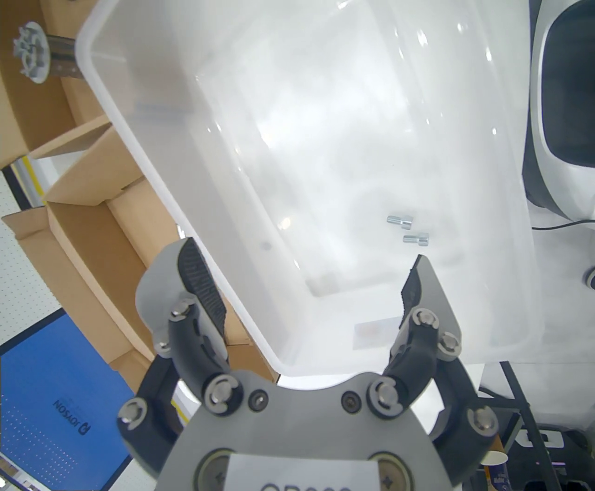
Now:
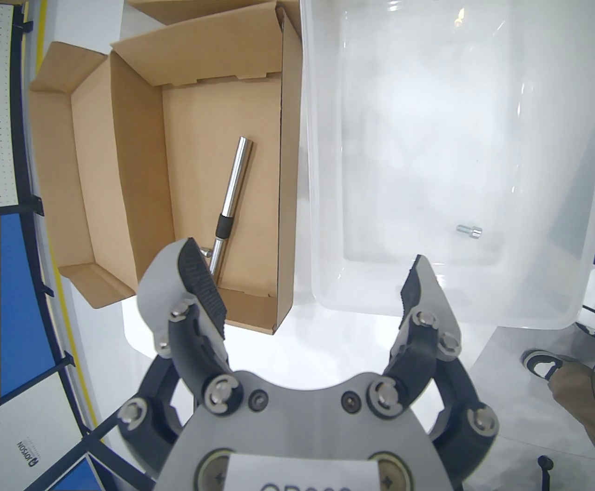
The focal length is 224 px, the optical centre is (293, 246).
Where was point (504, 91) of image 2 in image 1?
[397, 73]
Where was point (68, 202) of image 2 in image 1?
[90, 313]
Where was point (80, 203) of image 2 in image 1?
[99, 309]
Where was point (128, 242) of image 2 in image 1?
[140, 336]
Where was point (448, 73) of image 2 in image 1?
[324, 85]
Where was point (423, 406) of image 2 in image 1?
hidden
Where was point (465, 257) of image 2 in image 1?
hidden
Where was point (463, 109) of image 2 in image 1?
[358, 116]
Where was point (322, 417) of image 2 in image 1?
on the gripper
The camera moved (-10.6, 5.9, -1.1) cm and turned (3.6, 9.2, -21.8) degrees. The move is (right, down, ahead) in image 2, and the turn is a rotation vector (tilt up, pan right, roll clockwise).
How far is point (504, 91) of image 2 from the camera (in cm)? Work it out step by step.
Match in image 1: (397, 73)
Lens distortion: too large to triangulate
Estimated depth ≈ 18.4 cm
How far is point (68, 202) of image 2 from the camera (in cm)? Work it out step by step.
Match in image 1: (90, 313)
Lens distortion: too large to triangulate
Estimated depth ≈ 35.4 cm
